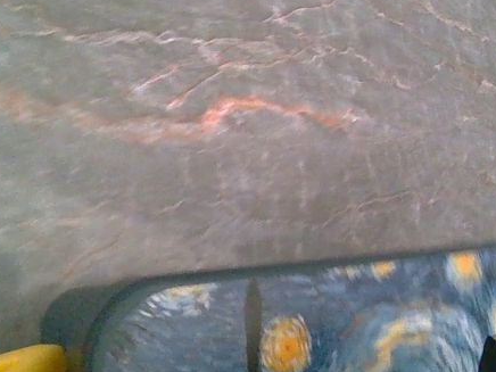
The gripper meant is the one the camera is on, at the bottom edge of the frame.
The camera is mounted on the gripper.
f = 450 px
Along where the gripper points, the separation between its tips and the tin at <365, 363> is 1.0 centimeters.
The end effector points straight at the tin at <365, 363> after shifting 2.2 centimeters right and 1.2 centimeters down.
